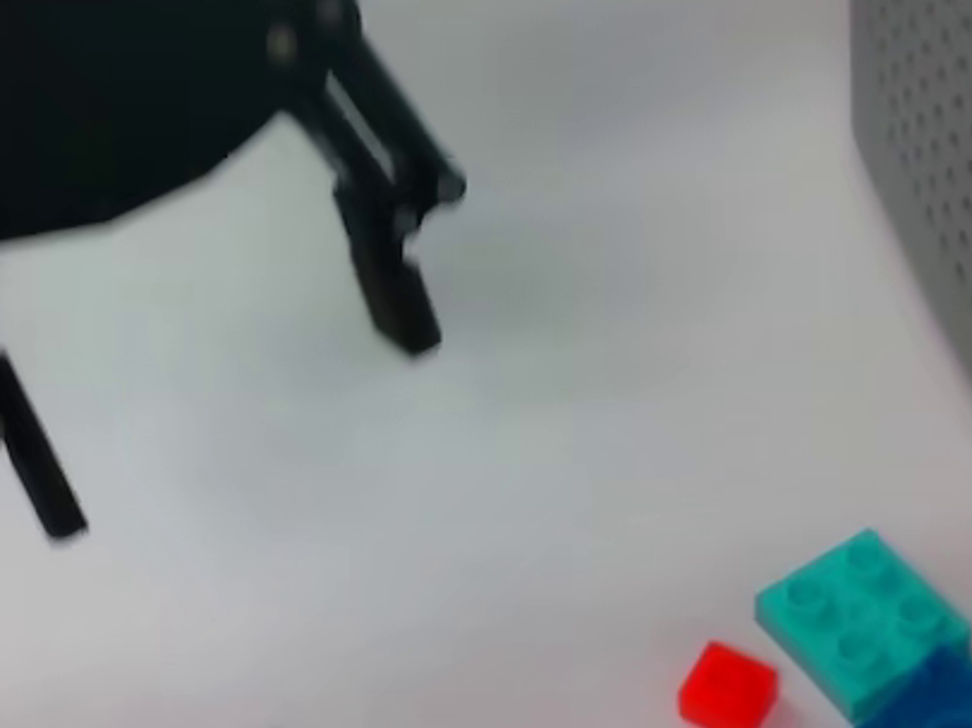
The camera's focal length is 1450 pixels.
Measured lengthwise in real life, which is shorter, the red block at 731,690 or the teal block at 858,621?
(1) the red block
(2) the teal block
1
The camera is staying still. Which way should the red block at 731,690 move so it's centred from side to side in the photo?
(1) right
(2) left
2
If the camera stays put, does the teal block at 858,621 need to go right or left to end up horizontally centred?
(1) right
(2) left
2
